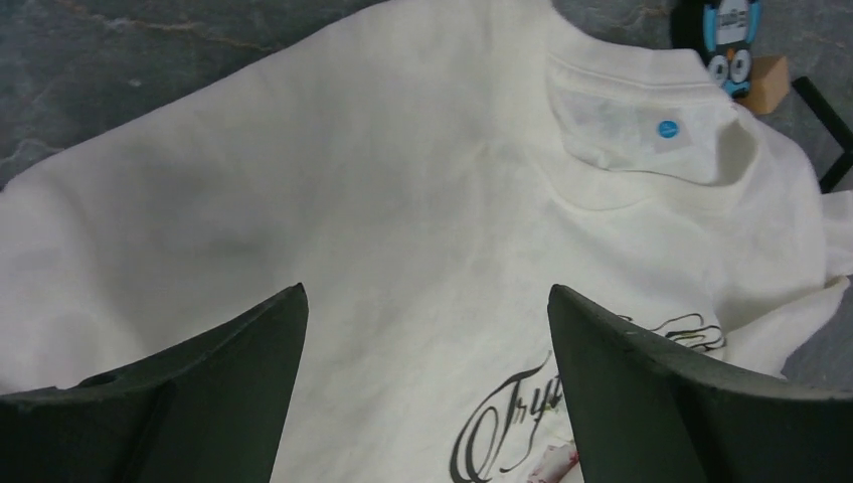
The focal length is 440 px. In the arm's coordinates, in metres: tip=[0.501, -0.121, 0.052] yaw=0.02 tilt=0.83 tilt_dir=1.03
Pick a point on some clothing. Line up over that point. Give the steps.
Clothing: at (460, 156)
Where the gripper would land: (385, 273)
Offset right in the image ≈ 0.034 m
Offset up in the image ≈ 0.046 m
Image right, in the arm's axes = (cos(yaw), sin(yaw)) = (cos(0.02), sin(0.02)) = (1.000, 0.020)
Image up, in the arm's axes = (-sin(yaw), cos(yaw)) = (-0.020, 1.000)
Move = offset right * image right + offset up * image up = 0.034 * (1.000, 0.020) + 0.046 * (-0.020, 1.000) = (0.033, 0.047) m
Target = tip + move = (0.501, -0.121) + (0.033, 0.047) = (0.534, -0.074) m
Distance to move = sqrt(0.033^2 + 0.047^2) = 0.057 m
Lined up before moving (within 0.02 m)? 0.057 >= 0.02, so no
